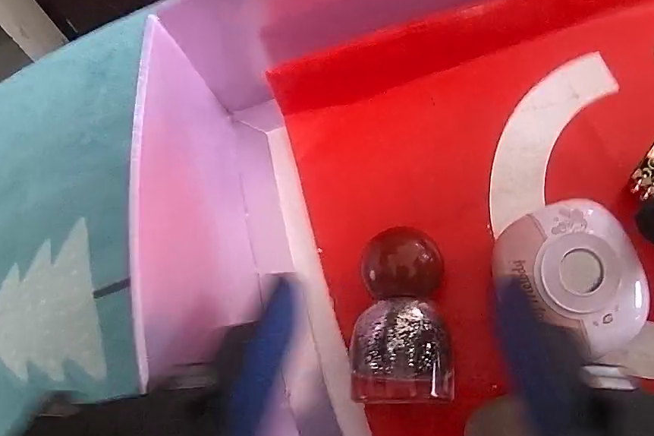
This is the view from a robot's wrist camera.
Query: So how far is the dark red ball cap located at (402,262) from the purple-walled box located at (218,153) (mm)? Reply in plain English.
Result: Around 81mm.
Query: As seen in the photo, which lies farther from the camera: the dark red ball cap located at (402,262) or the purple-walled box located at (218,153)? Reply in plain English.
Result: the purple-walled box
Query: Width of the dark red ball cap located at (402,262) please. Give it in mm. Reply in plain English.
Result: Somewhere near 25mm.
